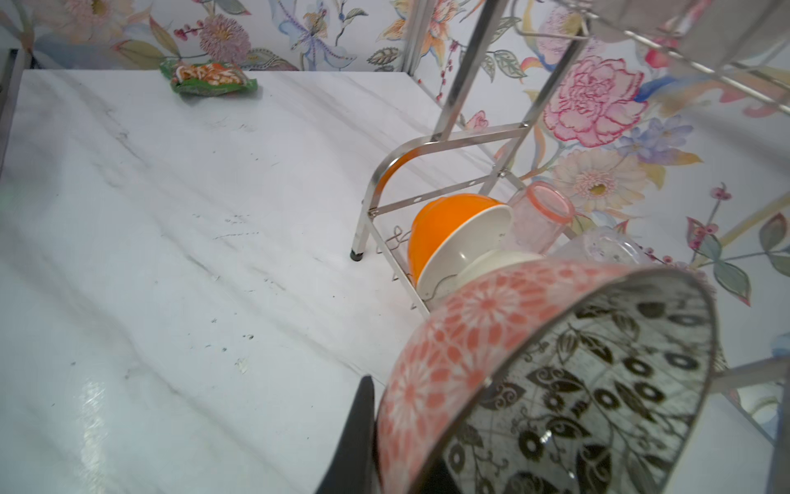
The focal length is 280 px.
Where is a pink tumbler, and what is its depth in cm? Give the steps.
Pixel: (544, 211)
Edge pixels: (512, 198), (558, 236)
Span in the image = sqrt((558 - 512)**2 + (236 - 198)**2) = 60 px
Real span ~ 6.2 cm
Depth = focal length * real span / span in the image = 280 * 6.2 / 60 = 28.9 cm
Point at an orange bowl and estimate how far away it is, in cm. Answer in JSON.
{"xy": [445, 213], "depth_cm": 23.9}
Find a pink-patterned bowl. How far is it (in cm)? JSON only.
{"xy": [580, 422], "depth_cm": 11.4}
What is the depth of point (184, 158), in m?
0.383
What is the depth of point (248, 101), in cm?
49.5
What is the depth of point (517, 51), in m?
0.545
